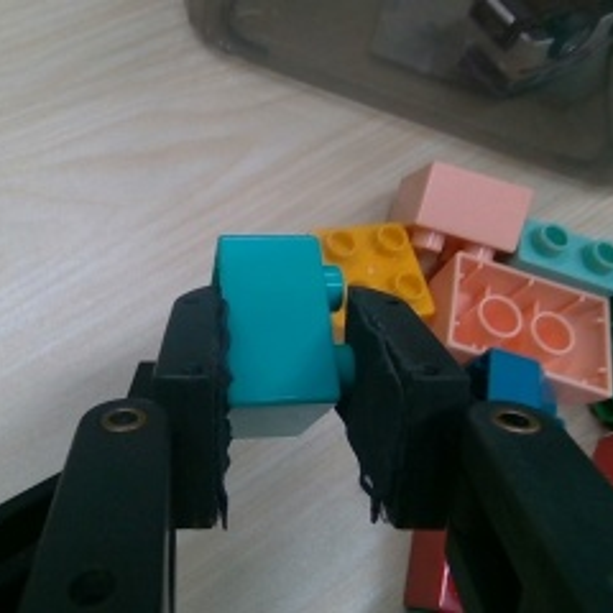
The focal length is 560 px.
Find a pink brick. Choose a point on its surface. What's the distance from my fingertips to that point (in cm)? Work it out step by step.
Where the fingertips would meet: pixel (286, 343), depth ≈ 11.4 cm
Pink brick: pixel (504, 310), depth ≈ 16.2 cm
Ahead = object depth - fingertip depth = 16.2 - 11.4 = 4.8 cm
Right of the fingertips ≈ 6.8 cm
Down from the fingertips ≈ -0.6 cm
Distance = √(ahead² + right² + down²) = √(4.8² + 6.8² + (-0.6)²) = 8.3 cm
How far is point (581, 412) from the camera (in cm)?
17.4
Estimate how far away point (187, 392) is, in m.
0.076
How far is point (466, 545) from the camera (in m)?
0.071
